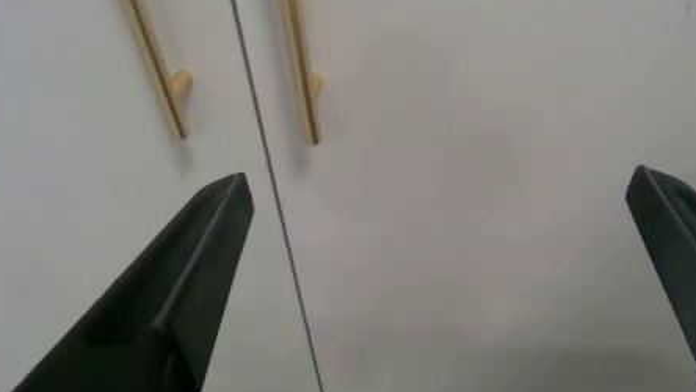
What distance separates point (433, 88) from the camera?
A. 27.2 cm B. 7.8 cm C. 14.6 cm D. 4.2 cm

A

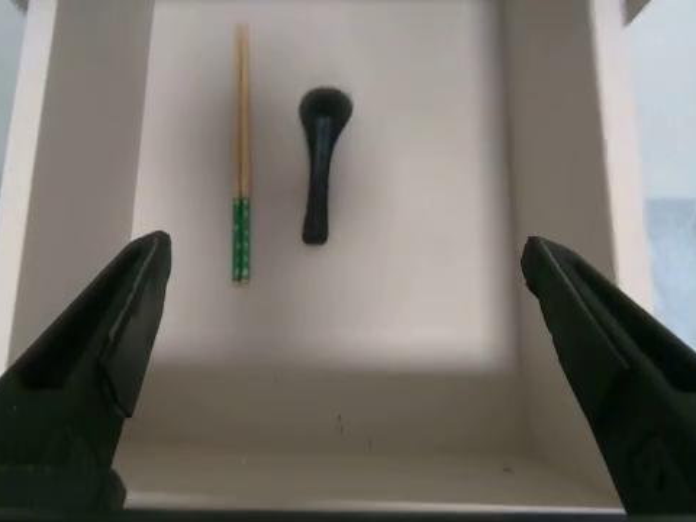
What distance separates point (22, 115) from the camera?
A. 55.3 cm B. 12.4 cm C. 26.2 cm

C

